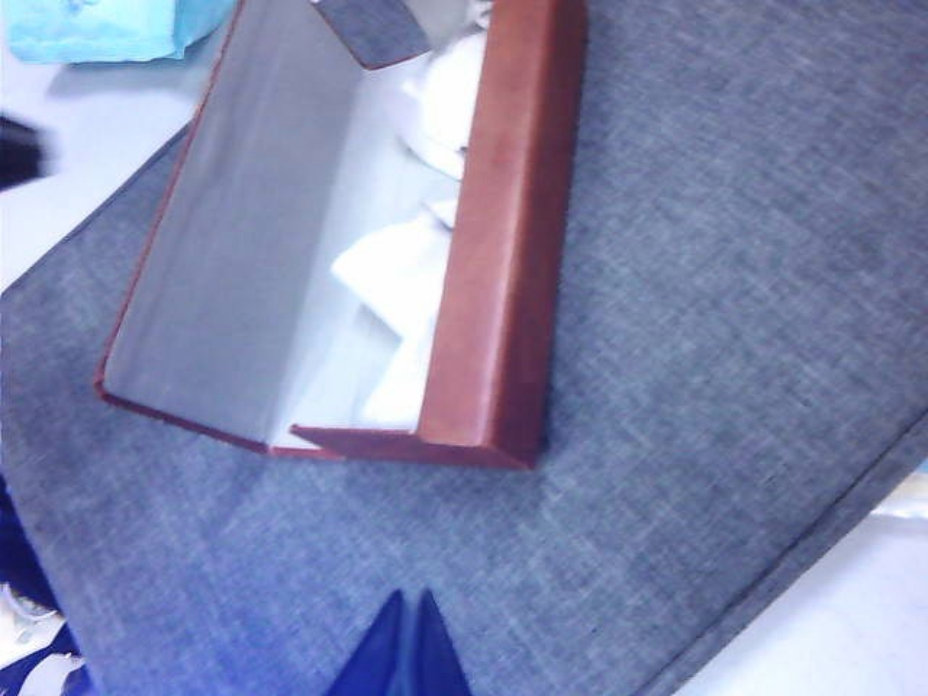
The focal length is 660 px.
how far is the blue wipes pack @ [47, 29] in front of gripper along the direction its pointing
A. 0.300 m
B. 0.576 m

A

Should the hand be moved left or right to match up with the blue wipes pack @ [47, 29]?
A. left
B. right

A

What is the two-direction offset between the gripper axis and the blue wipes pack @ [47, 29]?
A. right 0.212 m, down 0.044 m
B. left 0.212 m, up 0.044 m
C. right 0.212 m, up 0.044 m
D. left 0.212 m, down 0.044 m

B

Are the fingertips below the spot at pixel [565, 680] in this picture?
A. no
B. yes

A

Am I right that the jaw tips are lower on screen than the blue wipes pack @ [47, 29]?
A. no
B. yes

B

